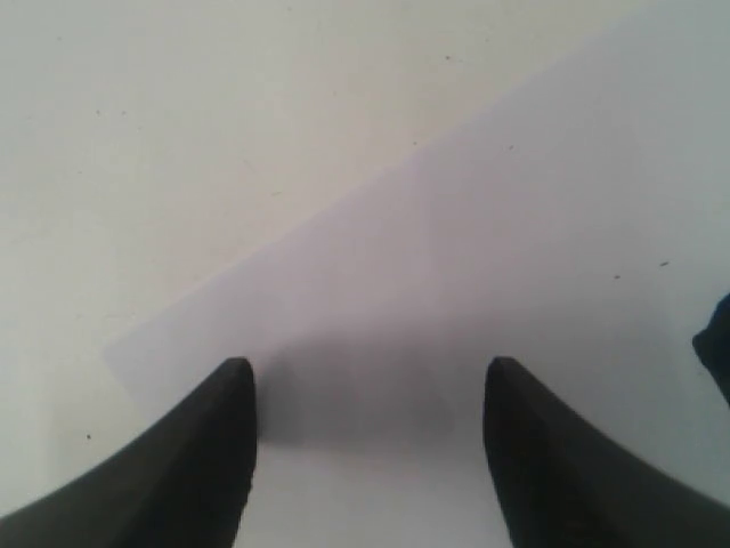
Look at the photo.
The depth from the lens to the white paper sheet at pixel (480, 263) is 138 millimetres.
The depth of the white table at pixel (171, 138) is 129 millimetres.
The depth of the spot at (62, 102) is 127 millimetres.
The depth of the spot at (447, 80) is 139 millimetres.
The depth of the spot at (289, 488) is 128 millimetres.
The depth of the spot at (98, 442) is 123 millimetres.
